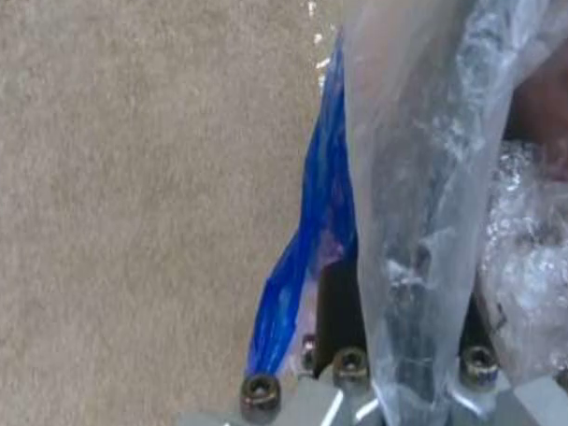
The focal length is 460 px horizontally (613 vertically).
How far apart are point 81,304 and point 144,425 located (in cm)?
9.8

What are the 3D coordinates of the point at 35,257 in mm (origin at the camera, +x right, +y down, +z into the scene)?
(-216, 30, 425)

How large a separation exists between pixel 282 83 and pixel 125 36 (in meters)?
0.146

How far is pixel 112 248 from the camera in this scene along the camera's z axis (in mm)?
427

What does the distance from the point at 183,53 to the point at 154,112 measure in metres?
0.050

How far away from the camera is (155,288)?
0.424 metres

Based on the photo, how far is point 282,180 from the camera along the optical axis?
17.15 inches

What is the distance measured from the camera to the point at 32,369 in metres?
0.415

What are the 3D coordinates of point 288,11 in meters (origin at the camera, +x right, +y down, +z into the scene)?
(0.006, -0.146, 0.452)

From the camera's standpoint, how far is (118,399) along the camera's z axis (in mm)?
414

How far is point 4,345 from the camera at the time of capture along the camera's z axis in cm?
41.7

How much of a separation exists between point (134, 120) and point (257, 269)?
0.150m

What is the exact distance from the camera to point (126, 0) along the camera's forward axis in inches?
17.67

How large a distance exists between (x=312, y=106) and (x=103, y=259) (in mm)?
218

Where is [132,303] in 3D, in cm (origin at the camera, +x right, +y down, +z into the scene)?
(-13.4, 6.1, 42.2)

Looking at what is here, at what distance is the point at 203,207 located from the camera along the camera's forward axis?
0.432 meters

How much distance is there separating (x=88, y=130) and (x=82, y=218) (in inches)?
2.35

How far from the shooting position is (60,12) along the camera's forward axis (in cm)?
44.6
